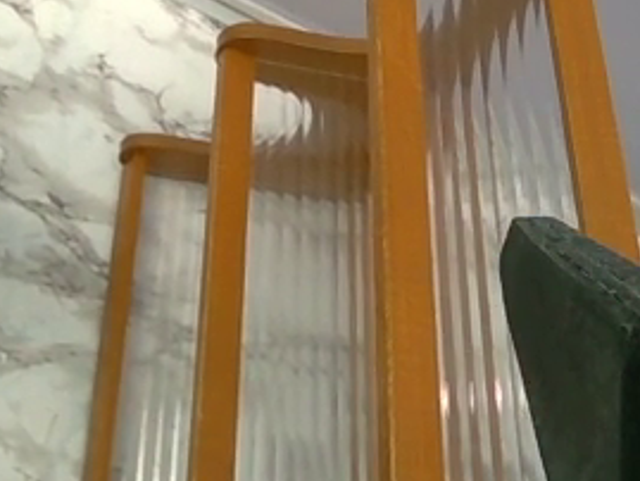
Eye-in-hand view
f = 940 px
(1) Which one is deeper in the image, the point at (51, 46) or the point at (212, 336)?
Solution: the point at (51, 46)
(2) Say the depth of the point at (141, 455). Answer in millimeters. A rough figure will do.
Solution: approx. 571 mm
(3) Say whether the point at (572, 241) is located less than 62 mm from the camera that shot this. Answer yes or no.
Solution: no
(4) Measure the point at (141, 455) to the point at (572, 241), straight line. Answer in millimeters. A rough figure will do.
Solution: approx. 479 mm
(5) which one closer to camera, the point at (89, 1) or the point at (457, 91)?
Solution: the point at (457, 91)
